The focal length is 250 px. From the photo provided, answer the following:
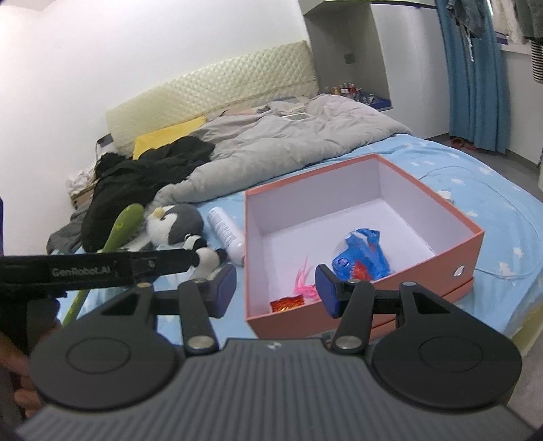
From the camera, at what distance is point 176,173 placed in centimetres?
81.8

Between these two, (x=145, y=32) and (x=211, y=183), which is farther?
(x=145, y=32)

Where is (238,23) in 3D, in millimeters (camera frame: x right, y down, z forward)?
(-319, -1538, 1648)

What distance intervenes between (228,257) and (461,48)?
2.346 m

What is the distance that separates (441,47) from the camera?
148.9 cm

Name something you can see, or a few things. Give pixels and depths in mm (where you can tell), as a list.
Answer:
- blue packet [362,258]
- green plush [125,220]: 519 mm
- open orange box [475,233]: 246 mm
- small panda plush [206,254]: 489 mm
- white spray can [227,233]: 532 mm
- grey penguin plush [176,224]: 559 mm

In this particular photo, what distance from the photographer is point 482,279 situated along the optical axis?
28.7 centimetres

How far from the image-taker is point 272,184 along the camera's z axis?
0.534 metres

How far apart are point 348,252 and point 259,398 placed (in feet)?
1.259

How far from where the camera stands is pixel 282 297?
406mm

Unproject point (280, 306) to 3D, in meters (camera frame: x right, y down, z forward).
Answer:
(0.005, 0.149, 0.366)

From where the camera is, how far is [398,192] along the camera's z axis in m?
0.464

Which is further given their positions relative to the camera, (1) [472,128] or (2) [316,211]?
(1) [472,128]

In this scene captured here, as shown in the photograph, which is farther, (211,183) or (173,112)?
(173,112)

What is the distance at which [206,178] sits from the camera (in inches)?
30.57

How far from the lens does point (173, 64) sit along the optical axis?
171.0cm

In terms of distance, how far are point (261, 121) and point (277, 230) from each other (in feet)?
2.505

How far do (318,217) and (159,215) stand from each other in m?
0.385
